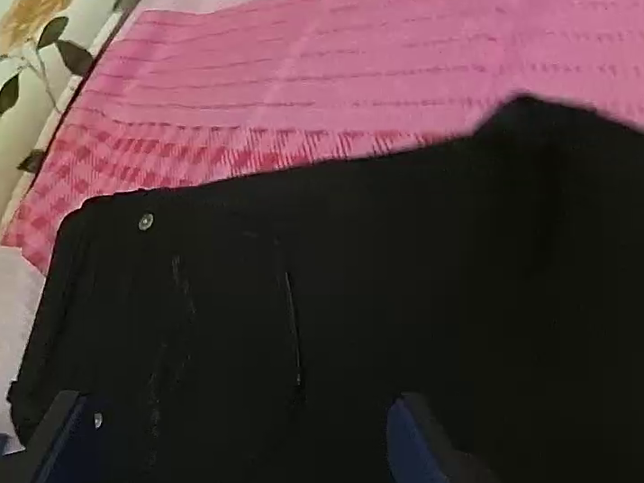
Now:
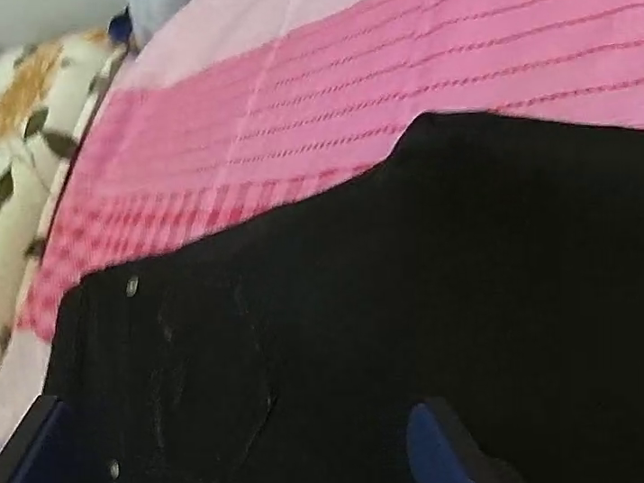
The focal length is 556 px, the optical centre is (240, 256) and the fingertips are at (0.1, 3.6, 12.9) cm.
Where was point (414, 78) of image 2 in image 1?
[497, 54]
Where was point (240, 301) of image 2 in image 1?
[273, 259]
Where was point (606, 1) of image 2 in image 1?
out of view
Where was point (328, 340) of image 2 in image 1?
[376, 324]
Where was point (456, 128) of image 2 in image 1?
[553, 120]
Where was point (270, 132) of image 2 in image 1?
[320, 80]
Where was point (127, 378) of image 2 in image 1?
[126, 323]
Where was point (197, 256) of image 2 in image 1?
[222, 199]
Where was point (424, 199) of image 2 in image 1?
[506, 188]
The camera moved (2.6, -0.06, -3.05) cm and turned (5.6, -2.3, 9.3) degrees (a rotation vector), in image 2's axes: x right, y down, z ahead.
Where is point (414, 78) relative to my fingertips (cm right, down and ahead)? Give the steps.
Match in image 1: (497, 54)
Lens distortion: too large to triangulate
Depth by eye ≈ 26.3 cm
Right of the camera ≈ 8.9 cm
Down from the camera ≈ -9.0 cm
From the fingertips = (right, down, depth) - fingertips = (8.9, -9.0, 26.3) - (0.1, 3.6, 12.9) = (8.8, -12.6, 13.4) cm
Would closing now pinch that exact spot? no
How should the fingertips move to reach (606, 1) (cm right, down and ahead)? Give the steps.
Match in image 1: out of view, so can't triangulate
Depth by eye ≈ 17.9 cm
Right of the camera ≈ 15.5 cm
Down from the camera ≈ -10.8 cm
From the fingertips = (right, down, depth) - fingertips = (15.5, -10.8, 17.9) - (0.1, 3.6, 12.9) = (15.4, -14.4, 5.0) cm
Would closing now pinch that exact spot? no
